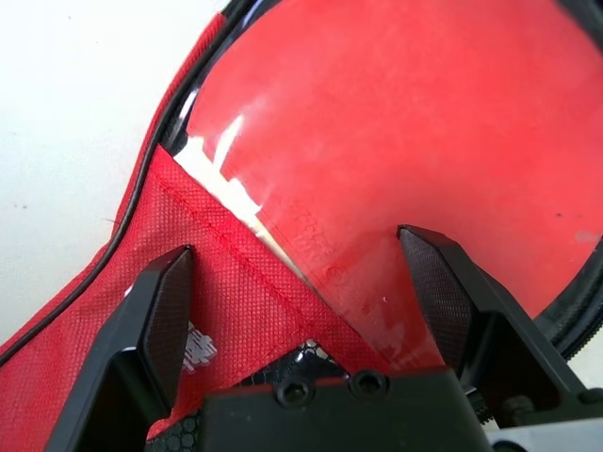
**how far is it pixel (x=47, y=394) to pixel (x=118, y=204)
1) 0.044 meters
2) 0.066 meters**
2

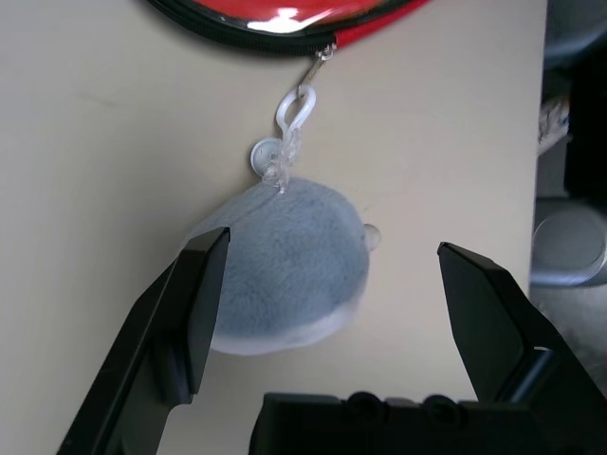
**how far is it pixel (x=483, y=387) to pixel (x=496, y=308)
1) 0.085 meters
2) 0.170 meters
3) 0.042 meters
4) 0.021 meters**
4

